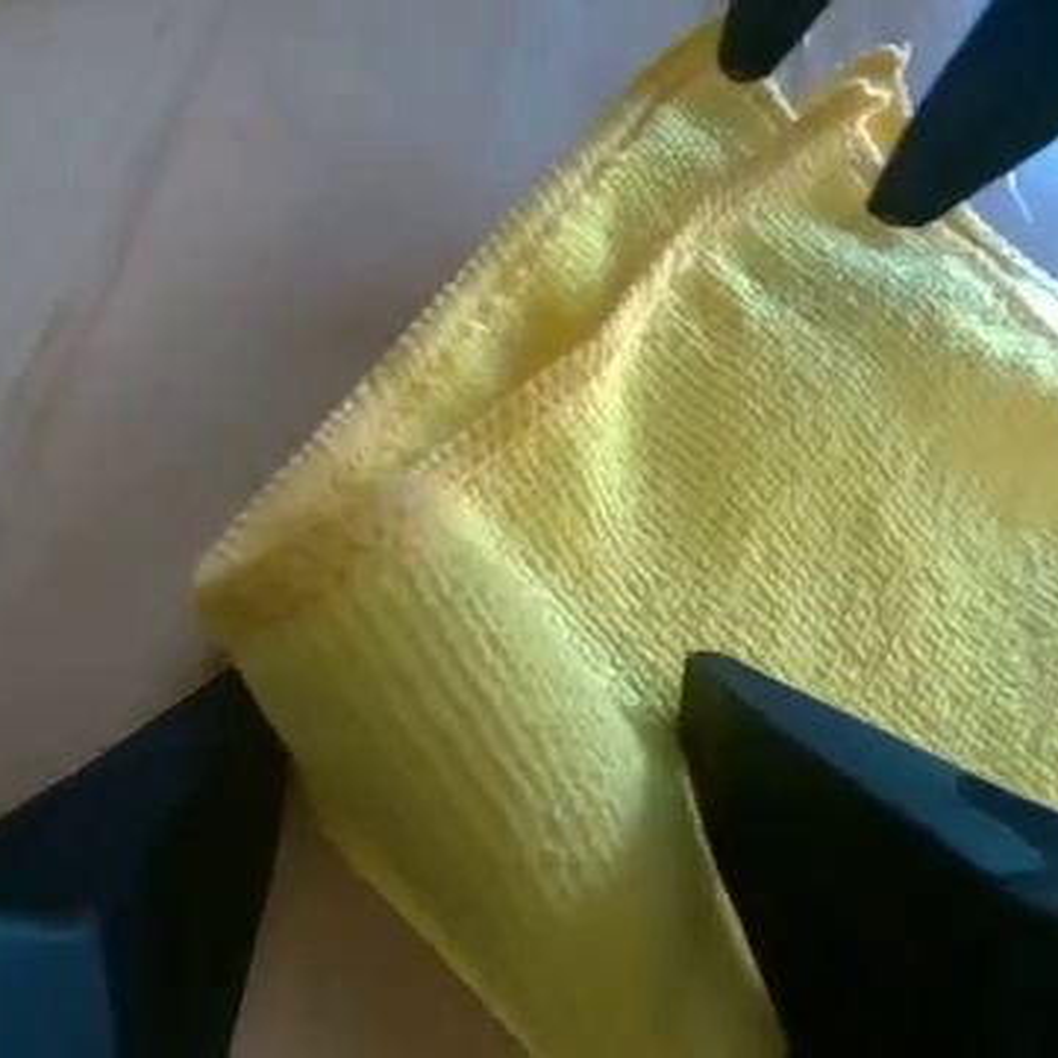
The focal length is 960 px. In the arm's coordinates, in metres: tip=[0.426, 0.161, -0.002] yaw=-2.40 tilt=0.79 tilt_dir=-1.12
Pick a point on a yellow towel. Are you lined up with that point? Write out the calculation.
Yellow towel: pixel (750, 427)
Going straight down, the gripper lands at: (492, 695)
Error right in the picture: about 0.039 m
Error up in the picture: about 0.040 m
Picture right, in the arm's axes = (cos(yaw), sin(yaw)) = (cos(-2.40), sin(-2.40)) = (-0.737, -0.675)
Picture up, in the arm's axes = (-sin(yaw), cos(yaw)) = (0.675, -0.737)
Move = error right * picture right + error up * picture up = 0.039 * (-0.737, -0.675) + 0.040 * (0.675, -0.737) = (-0.002, -0.056) m
Target = tip + move = (0.426, 0.161) + (-0.002, -0.056) = (0.424, 0.105) m
Length of the move = sqrt((-0.002)^2 + (-0.056)^2) = 0.056 m
Lined up (within 0.02 m)? 0.056 >= 0.02, so no
